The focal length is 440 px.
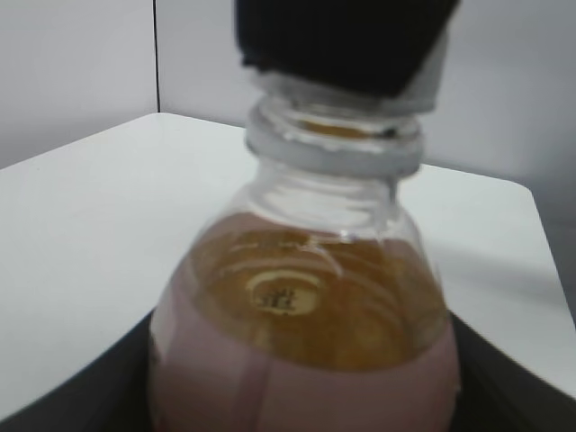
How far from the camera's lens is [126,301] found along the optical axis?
31.1 cm

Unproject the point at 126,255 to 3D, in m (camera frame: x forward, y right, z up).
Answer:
(0.361, -0.131, -0.044)

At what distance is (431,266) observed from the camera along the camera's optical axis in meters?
0.382

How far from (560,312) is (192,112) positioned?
0.577 meters

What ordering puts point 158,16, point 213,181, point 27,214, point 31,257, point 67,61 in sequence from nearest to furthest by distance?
point 31,257 → point 27,214 → point 213,181 → point 67,61 → point 158,16

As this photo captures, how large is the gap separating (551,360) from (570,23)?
1.344ft

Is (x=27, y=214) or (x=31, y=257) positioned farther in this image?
(x=27, y=214)

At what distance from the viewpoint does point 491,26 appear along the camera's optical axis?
543mm

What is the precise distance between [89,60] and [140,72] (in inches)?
3.56

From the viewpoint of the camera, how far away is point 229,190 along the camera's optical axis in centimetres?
48.6

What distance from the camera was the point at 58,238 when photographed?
0.374m

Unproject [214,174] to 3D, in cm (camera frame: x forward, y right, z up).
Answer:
(52.4, -8.7, 3.2)

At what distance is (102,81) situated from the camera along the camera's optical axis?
645mm

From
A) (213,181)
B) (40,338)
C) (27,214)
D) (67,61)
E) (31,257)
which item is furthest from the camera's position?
(67,61)

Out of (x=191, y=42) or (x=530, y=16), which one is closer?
(x=530, y=16)

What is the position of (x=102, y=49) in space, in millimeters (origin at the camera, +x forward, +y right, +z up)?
(630, -262, 214)

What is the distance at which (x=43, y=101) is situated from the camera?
57.9 centimetres

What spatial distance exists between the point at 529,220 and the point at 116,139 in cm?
51.9

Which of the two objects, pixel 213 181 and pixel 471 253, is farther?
pixel 213 181

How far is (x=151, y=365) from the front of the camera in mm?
89

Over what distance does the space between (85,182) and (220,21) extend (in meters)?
0.316

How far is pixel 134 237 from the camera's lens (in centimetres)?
38.6

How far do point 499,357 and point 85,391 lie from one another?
7.4cm
